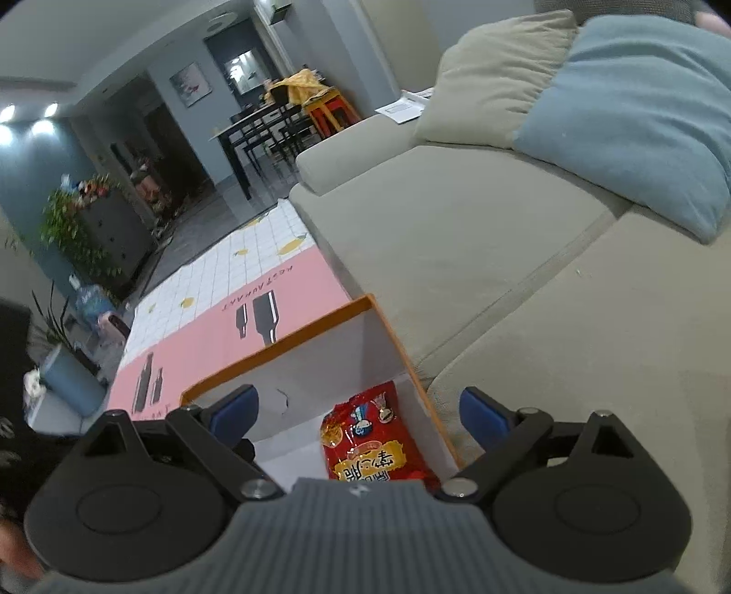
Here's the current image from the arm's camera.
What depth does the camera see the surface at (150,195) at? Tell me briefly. About 4.23 m.
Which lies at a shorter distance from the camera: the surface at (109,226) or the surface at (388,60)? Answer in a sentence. Pretty sure it's the surface at (388,60).
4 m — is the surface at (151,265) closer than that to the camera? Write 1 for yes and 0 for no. 1
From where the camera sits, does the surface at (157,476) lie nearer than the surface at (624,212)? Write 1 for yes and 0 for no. 1
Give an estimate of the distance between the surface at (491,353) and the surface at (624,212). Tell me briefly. roughly 0.31 m
